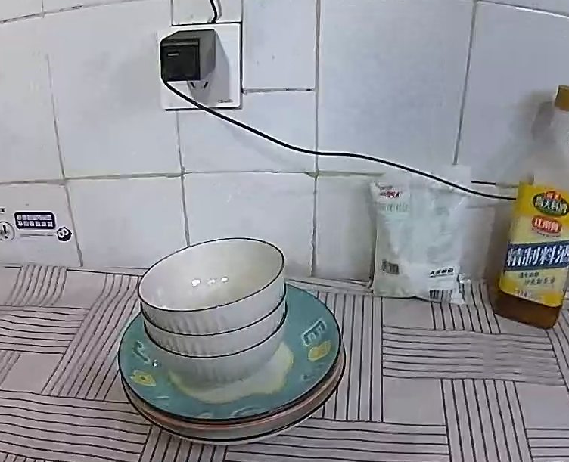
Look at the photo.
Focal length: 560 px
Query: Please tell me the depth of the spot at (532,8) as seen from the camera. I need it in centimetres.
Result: 51.0 cm
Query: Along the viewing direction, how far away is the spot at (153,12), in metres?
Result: 0.561 m
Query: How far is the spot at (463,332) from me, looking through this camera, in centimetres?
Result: 57.4 cm
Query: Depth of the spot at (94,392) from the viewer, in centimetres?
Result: 50.8 cm
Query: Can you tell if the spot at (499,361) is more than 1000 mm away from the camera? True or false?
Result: false
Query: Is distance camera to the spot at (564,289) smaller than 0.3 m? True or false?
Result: false
